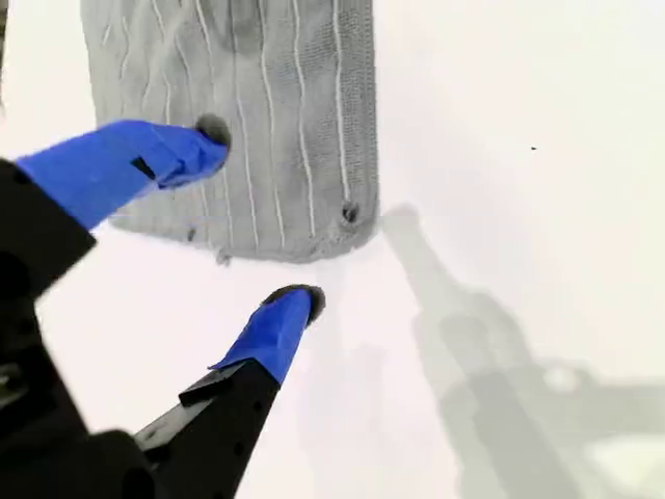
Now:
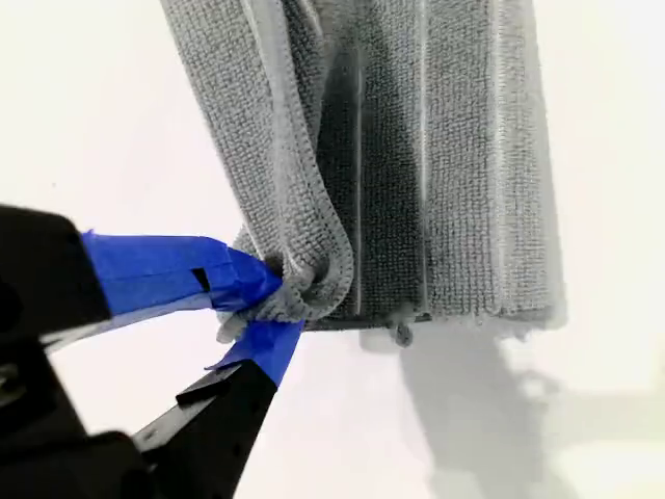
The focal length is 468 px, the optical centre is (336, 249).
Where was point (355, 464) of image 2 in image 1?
out of view
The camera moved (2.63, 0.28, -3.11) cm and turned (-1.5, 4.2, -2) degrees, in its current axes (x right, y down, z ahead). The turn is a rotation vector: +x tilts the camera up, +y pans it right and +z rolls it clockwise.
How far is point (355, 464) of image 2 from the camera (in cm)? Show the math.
In image 1: out of view, so can't triangulate
Estimated depth ≈ 22.3 cm
